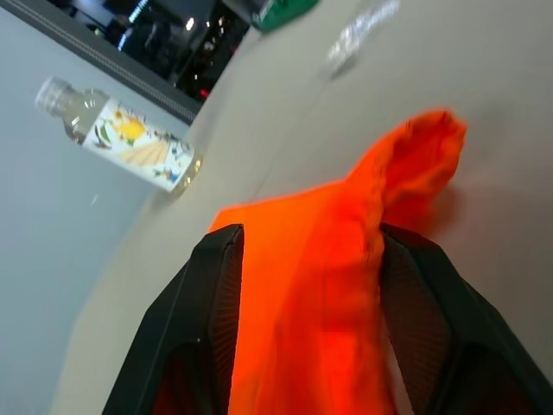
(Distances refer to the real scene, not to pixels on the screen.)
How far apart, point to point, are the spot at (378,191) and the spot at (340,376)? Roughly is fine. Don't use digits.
Two inches

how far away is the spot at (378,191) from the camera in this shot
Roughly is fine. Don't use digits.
Four inches

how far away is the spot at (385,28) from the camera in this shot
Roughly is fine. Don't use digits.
Eight inches

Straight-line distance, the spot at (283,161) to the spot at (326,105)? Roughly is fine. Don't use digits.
Two inches

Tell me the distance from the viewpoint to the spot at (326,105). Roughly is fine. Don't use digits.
Nine inches

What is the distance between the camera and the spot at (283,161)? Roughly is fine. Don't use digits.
Nine inches

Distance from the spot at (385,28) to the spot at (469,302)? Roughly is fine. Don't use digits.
Eight inches

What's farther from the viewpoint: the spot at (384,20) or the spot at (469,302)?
The spot at (384,20)

